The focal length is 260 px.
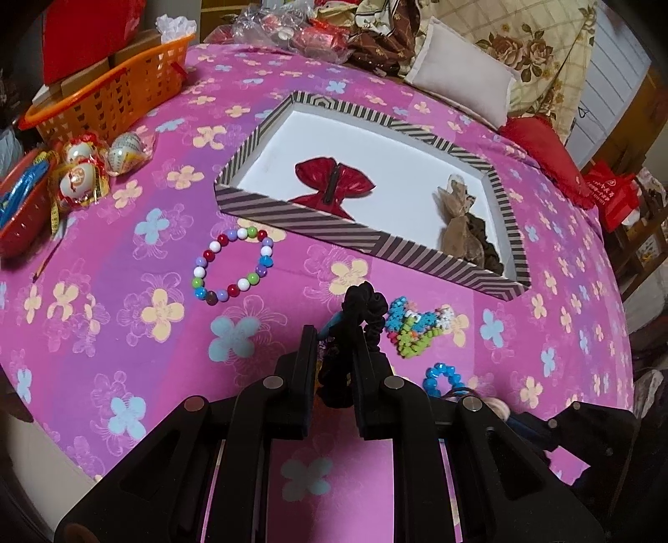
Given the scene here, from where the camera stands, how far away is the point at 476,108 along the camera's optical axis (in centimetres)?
64.7

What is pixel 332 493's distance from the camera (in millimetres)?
132

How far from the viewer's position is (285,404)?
2.76 inches

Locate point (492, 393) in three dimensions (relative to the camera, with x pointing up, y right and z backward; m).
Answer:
(-0.114, 0.154, -0.190)

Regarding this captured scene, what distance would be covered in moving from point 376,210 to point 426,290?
9.6 cm

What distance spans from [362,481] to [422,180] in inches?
13.16

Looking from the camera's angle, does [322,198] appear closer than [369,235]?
No

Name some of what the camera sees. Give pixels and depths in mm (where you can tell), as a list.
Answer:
- pink floral cloth (125,259): 178 mm
- dark scrunchie (484,247): 224 mm
- black scrunchie (368,304): 114 mm
- red bow hair clip (334,183): 237 mm
- orange plastic basket (112,92)
- striped shallow box (334,227): 206 mm

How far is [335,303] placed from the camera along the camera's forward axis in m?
0.204

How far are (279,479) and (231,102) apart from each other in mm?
478

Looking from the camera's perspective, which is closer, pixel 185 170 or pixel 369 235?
pixel 369 235

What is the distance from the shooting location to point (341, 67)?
1.708ft

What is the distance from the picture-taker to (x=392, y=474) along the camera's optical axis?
5.71 inches

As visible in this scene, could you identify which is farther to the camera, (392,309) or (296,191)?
(296,191)

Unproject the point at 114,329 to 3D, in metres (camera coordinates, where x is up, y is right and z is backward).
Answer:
(-0.045, -0.174, -0.150)

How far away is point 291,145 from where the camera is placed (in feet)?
0.938

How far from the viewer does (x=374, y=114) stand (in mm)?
315

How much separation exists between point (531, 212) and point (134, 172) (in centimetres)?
63.7
